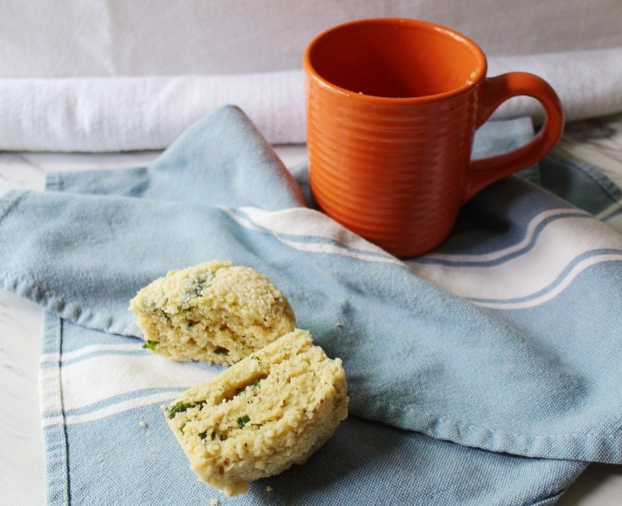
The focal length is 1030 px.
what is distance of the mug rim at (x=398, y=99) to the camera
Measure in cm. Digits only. 45.7
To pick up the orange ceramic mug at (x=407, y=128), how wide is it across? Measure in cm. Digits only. 12.3
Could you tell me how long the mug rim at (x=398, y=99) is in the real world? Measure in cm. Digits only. 8.5
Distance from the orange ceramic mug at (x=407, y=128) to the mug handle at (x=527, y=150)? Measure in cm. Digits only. 8.3
